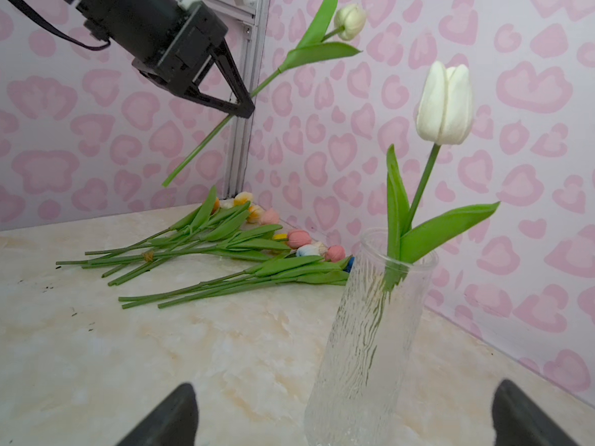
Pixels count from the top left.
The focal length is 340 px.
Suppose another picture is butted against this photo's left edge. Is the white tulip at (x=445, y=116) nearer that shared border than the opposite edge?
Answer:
No
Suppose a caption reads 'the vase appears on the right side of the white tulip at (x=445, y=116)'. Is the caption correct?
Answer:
No
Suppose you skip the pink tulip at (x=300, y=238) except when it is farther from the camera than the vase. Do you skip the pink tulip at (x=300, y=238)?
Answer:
No
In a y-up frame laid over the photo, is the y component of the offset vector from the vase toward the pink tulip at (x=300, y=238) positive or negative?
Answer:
Positive
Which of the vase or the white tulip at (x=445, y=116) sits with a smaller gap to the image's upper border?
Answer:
The white tulip
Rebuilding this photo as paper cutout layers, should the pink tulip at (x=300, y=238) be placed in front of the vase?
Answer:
No
